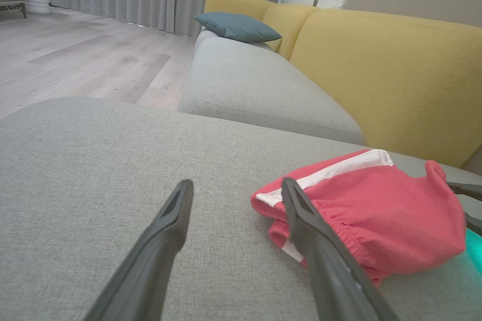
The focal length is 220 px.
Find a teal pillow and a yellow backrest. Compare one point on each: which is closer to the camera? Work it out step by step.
Teal pillow: pixel (238, 27), depth ≈ 149.2 cm
Yellow backrest: pixel (426, 77), depth ≈ 56.9 cm
Comparison: 56.9 < 149.2
Closer: yellow backrest
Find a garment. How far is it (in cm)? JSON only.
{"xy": [387, 200], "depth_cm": 27.1}
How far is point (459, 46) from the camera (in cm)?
51.8
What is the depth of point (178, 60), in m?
2.10
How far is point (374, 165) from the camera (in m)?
0.34
